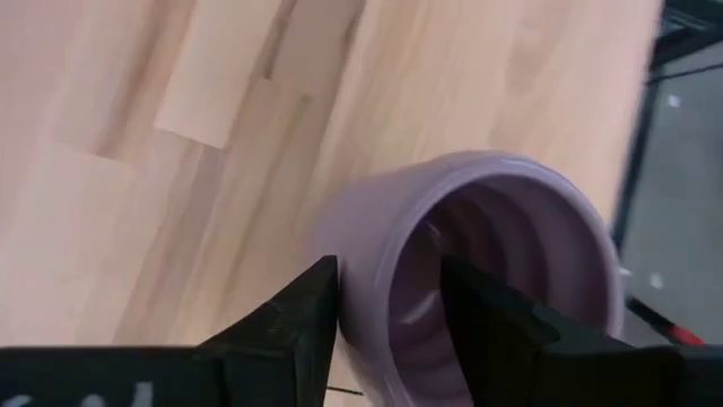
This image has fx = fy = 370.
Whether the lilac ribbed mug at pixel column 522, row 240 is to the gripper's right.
yes

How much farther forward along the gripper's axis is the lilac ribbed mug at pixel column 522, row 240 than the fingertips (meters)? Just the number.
0.023

